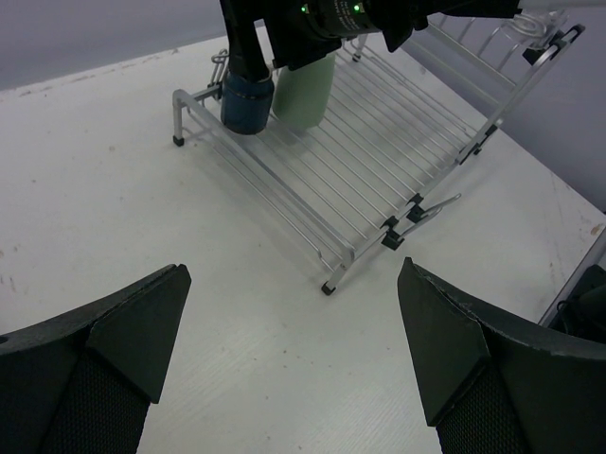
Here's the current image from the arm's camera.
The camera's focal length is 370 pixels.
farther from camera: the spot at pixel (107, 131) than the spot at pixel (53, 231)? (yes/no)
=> Yes.
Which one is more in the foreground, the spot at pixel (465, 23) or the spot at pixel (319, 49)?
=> It looks like the spot at pixel (319, 49) is nearer.
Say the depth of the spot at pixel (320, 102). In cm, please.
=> Around 50.2 cm.
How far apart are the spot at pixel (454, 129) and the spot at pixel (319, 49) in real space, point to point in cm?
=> Best guess: 41.8 cm.
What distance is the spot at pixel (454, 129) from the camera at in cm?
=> I'd say 69.2 cm.
